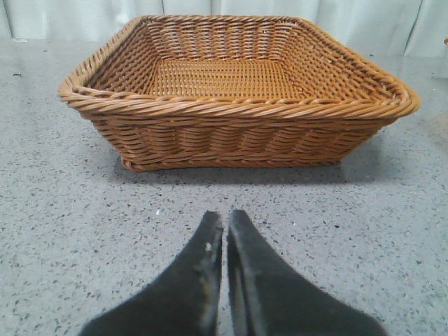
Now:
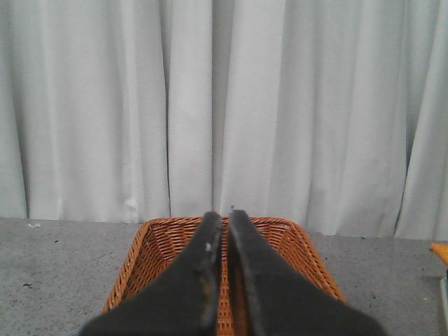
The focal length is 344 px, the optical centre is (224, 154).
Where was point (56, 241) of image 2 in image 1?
[44, 50]
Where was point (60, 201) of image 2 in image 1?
[44, 16]
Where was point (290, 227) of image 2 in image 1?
[298, 23]
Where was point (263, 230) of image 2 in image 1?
[267, 29]
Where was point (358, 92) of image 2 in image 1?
out of view
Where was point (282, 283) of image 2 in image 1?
on the gripper
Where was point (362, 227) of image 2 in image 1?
[372, 43]
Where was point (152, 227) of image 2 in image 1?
[145, 22]
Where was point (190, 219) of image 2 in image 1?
[187, 16]
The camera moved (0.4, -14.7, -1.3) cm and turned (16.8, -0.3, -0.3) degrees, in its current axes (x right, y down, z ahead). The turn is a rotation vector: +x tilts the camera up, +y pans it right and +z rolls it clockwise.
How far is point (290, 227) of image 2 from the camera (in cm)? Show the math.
Same point in image 1: (298, 23)
Lens distortion: small
Without the rotation = (298, 23) rotated by (-16.8, 0.3, 0.3) degrees = (296, 130)
Disparity in y = 130 - 227 = -97 px
Pixels from centre = 130 - 154 = -24 px
Depth = (focal length * move down - pixels from centre * move ahead) / disparity = (344 * (-14.7) - (-24) * (-1.3)) / (-97) = (-5056.8 - 31.2) / (-97) = -5088 / (-97) = 52.5 cm
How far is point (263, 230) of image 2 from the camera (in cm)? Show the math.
Same point in image 1: (267, 29)
Lens distortion: small
Without the rotation = (267, 29) rotated by (-16.8, 0.3, 0.3) degrees = (267, 135)
Disparity in y = 135 - 230 = -95 px
Pixels from centre = 135 - 154 = -19 px
Depth = (focal length * move down - pixels from centre * move ahead) / disparity = (344 * (-14.7) - (-19) * (-1.3)) / (-95) = (-5056.8 - 24.7) / (-95) = -5081.5 / (-95) = 53.5 cm
